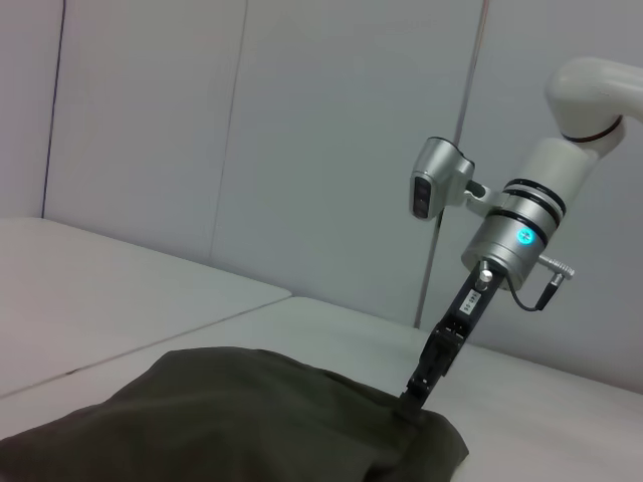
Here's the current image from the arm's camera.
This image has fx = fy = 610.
hey which is further back, the fabric at pixel [392, 428] or the point at [136, 148]
Answer in a sentence.
In terms of distance to the camera, between the fabric at pixel [392, 428] and the point at [136, 148] the larger belongs to the point at [136, 148].

Compare the depth of the point at [139, 332] and the point at [186, 17]. Which is farther? Answer in a sentence.
In this photo, of the point at [139, 332] and the point at [186, 17], the more distant one is the point at [186, 17].

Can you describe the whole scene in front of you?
A dark, crumpled cloth lies on a white surface in the foreground, and a robot arm comes in from the right with its black gripper at the cloth's edge. The arm is white and silver, with a camera-like device mounted near its wrist and a small glowing blue light. Plain pale panels with vertical seams form the background.

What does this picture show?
A white and silver robot arm with a black gripper reaches down to a piece of dark cloth on a white surface.

Report the point-to-point distance between the point at [186, 17] and the fabric at pixel [392, 428]. Answer in a sentence.
A string stretched from the point at [186, 17] to the fabric at pixel [392, 428] would measure 79.5 cm.

Depth-wise, the point at [29, 286] or the point at [149, 171]: which comes first? Answer in a sentence.
In the comparison between the point at [29, 286] and the point at [149, 171], the closer to the camera is the point at [29, 286].

